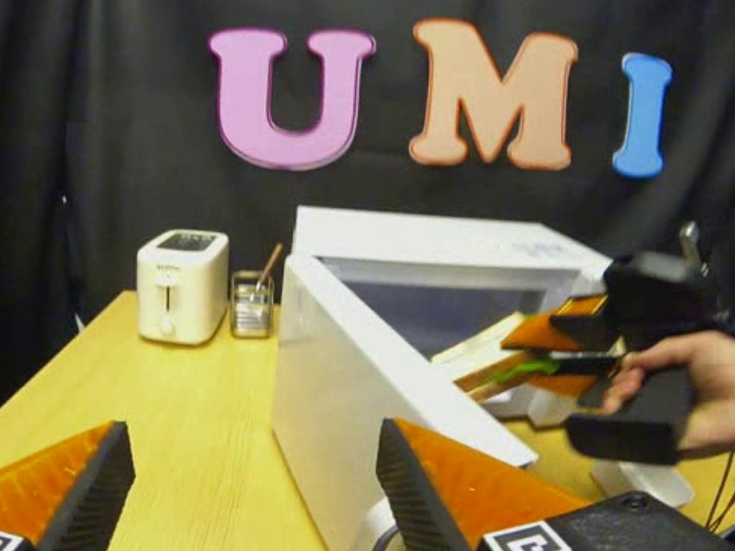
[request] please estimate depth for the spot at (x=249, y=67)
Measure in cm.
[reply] 78.9 cm
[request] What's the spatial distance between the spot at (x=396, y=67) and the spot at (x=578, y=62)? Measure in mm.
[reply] 387 mm
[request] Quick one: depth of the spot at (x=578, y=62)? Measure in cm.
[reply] 82.3 cm
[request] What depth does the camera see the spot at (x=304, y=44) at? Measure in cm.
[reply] 78.3 cm
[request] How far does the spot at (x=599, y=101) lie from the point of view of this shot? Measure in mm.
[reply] 853 mm
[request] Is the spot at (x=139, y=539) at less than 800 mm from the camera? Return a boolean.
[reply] true
